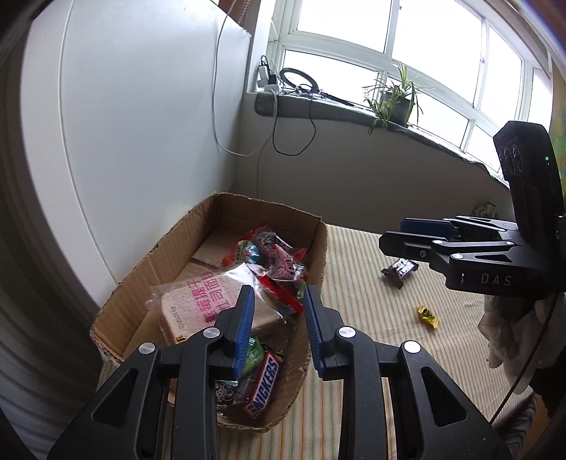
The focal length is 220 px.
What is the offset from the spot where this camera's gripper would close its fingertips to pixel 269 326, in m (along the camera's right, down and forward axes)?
(-0.008, 0.050, 0.060)

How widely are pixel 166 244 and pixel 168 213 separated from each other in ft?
0.338

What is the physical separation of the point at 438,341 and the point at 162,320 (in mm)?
338

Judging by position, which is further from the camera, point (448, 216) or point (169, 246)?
point (448, 216)

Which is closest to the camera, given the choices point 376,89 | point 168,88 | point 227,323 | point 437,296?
point 227,323

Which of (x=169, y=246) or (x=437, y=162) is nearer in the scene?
(x=169, y=246)

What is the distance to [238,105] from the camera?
56.8cm

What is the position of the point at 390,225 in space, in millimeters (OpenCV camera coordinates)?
(458, -39, 810)

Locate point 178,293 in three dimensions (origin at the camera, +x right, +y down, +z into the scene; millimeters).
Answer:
(-91, 53, 179)

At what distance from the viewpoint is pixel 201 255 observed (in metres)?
0.279

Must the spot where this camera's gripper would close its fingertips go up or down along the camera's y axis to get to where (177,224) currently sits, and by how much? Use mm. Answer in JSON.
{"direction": "up", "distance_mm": 47}

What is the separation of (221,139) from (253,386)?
1.699ft

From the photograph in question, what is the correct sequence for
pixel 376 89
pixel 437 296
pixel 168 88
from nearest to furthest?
pixel 168 88
pixel 437 296
pixel 376 89

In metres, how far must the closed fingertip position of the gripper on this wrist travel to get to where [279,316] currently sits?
0.080

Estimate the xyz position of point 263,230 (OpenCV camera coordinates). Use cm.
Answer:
(-2.2, -0.7, 30.0)

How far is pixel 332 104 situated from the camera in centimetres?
58.0

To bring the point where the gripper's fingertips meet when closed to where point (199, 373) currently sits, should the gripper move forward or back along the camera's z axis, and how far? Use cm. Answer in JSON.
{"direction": "back", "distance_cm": 7.5}

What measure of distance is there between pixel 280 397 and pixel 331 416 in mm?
63

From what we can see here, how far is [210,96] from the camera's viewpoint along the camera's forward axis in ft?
1.144

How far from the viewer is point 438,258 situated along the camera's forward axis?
10.8cm

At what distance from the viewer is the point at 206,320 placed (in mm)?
171

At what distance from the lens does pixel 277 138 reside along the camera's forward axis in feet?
2.136

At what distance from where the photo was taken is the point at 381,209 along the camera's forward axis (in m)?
0.769

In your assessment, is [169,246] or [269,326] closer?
[269,326]

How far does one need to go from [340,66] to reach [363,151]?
0.885 metres

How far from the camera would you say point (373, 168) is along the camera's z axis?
680 mm

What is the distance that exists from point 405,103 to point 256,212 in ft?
2.166
